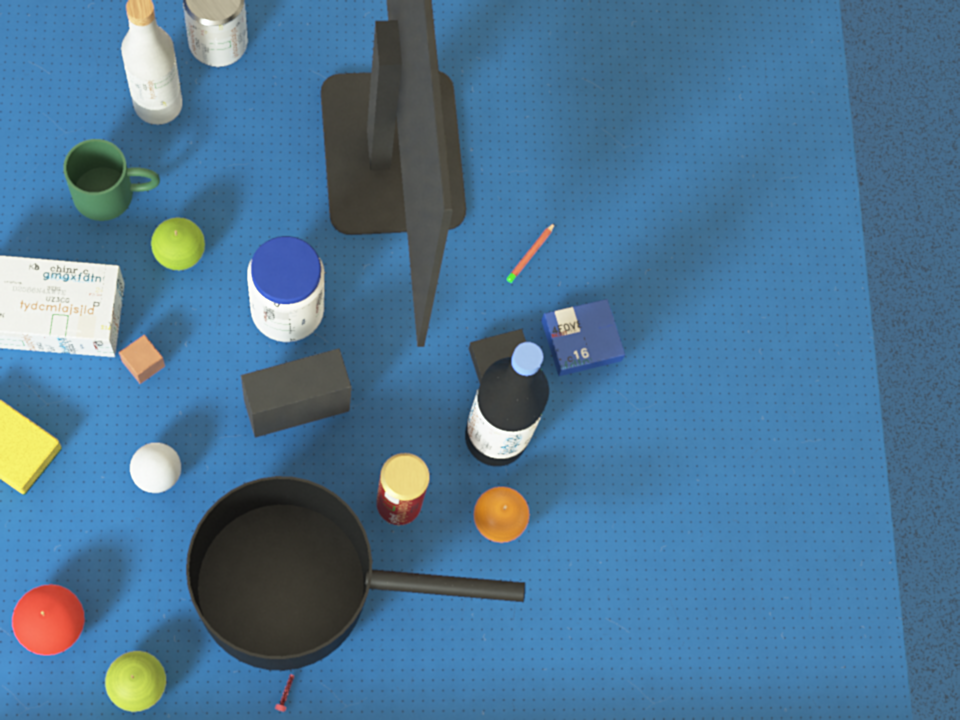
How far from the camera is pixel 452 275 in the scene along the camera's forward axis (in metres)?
2.01

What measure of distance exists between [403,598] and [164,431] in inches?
13.47

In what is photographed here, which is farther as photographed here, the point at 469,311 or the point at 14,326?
the point at 469,311

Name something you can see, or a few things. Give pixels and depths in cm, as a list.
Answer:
- block (142,359): 189.8 cm
- box (583,337): 197.1 cm

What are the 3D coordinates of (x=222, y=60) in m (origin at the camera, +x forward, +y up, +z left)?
(2.048, 0.376, 0.324)

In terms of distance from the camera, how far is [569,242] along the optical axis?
2.04 metres

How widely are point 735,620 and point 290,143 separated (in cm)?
79.9

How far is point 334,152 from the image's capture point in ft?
6.67

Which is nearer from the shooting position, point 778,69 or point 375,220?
point 375,220

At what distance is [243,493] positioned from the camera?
1.81 metres

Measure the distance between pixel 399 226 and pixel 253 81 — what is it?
0.27 metres

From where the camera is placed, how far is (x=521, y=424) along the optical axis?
1.77 meters

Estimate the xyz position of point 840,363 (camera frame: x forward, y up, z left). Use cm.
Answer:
(202.3, -0.4, -44.7)

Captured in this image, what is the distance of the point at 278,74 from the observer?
207.1cm

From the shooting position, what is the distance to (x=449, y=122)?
2.06 m

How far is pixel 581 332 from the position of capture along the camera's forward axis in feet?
6.47

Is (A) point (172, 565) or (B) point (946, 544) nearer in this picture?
(A) point (172, 565)

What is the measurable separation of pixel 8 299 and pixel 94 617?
0.38m
